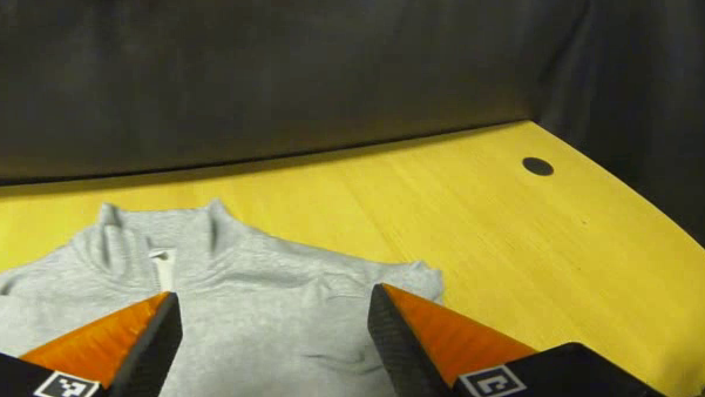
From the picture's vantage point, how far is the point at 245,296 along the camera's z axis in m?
0.265

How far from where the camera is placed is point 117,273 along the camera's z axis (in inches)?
10.45

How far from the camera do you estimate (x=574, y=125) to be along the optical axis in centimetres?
60.1

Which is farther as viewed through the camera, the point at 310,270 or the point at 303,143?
the point at 303,143

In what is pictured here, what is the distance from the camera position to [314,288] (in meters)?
0.286

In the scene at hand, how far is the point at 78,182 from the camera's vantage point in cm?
36.1

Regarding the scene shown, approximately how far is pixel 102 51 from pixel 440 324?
365 millimetres

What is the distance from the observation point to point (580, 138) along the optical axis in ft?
1.978

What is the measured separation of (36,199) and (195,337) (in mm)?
290

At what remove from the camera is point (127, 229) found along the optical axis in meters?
0.308

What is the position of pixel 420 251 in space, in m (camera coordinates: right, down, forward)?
(0.070, 0.062, 0.373)

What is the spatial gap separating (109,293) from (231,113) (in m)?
0.254

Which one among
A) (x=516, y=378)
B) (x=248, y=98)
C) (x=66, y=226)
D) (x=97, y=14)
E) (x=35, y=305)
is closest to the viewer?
(x=516, y=378)

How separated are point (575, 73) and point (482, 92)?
226 mm

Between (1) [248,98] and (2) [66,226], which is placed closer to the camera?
(2) [66,226]

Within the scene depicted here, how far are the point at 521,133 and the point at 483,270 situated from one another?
36.2cm

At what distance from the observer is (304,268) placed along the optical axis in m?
0.310

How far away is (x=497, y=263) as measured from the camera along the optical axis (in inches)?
14.58

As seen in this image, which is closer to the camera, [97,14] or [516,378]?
[516,378]

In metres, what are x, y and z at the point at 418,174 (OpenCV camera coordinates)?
(0.084, -0.032, 0.475)

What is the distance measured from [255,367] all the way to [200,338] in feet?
0.148

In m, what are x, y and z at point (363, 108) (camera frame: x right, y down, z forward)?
(0.015, -0.124, 0.450)

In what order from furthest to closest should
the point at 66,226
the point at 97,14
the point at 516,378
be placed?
the point at 66,226
the point at 97,14
the point at 516,378
